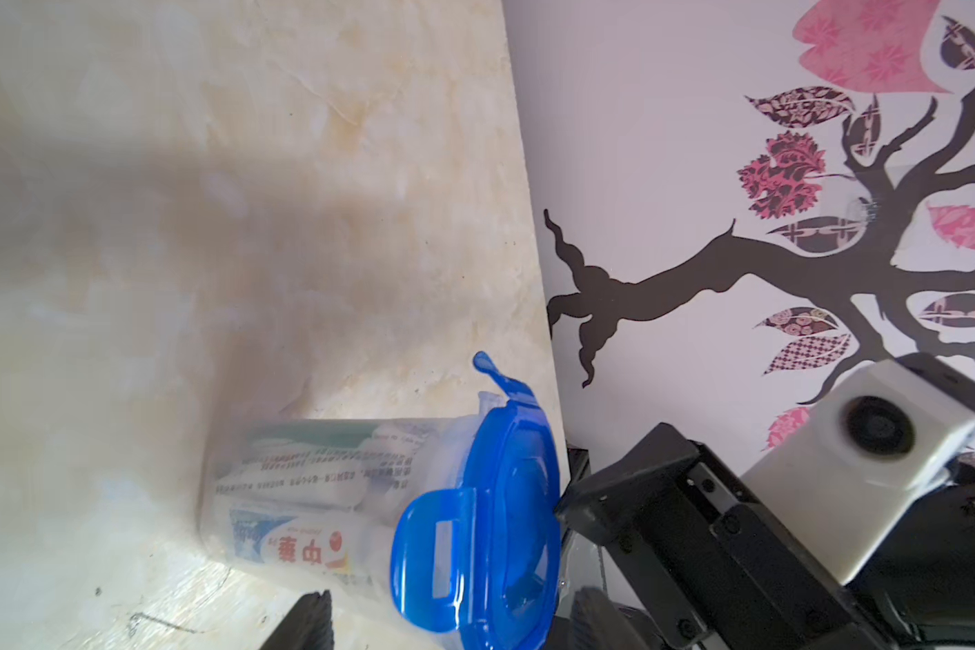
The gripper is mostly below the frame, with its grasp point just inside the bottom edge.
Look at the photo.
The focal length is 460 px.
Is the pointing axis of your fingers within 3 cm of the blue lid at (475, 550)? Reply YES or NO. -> YES
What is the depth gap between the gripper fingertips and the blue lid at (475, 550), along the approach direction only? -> 0.032 m
